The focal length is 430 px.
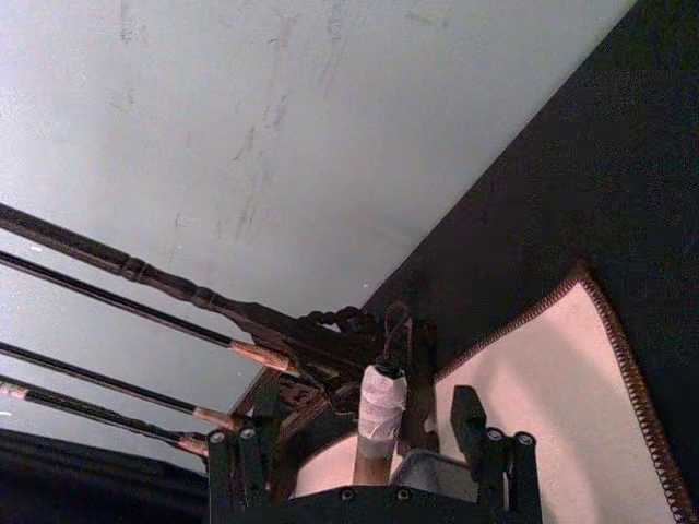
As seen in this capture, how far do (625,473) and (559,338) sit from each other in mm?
65

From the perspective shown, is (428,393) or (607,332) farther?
(428,393)

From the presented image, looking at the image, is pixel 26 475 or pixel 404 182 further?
pixel 26 475

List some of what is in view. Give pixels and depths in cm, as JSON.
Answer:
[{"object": "whitish end cap", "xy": [382, 403], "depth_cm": 14.0}]

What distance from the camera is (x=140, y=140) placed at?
0.368 meters

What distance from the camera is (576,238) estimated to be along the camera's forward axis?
0.744 ft

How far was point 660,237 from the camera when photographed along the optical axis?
0.597 ft

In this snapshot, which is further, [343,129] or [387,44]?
[343,129]

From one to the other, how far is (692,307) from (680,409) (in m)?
0.038

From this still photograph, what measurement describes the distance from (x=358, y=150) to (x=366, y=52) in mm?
78

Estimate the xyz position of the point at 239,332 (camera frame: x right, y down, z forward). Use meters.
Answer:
(-0.143, 0.093, 0.572)

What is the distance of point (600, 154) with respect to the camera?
0.234 metres

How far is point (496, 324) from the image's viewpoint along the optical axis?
0.849ft

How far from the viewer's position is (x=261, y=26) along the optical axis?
293mm

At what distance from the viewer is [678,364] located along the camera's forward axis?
0.155 metres

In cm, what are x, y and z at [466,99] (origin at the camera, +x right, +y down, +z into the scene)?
(8.8, -11.9, 31.4)

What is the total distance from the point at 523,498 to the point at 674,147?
0.171 meters

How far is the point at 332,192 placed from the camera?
388 mm
